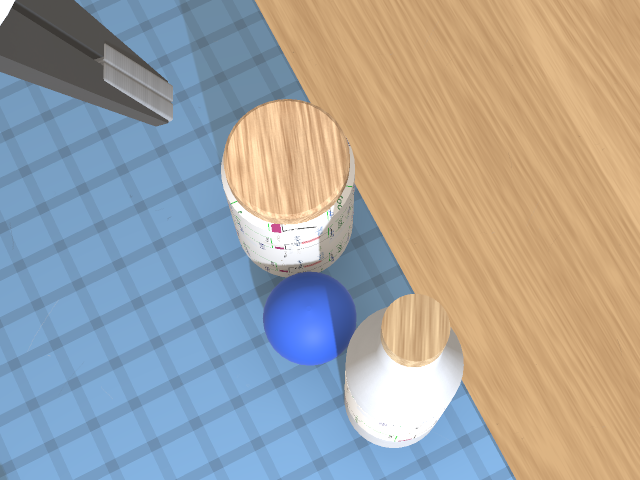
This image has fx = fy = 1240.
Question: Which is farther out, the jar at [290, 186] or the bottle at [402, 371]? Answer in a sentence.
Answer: The jar is farther.

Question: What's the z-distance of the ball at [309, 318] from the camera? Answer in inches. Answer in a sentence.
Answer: The depth is 28.3in.

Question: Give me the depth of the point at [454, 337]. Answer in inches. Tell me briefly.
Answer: Close to 24.6in.

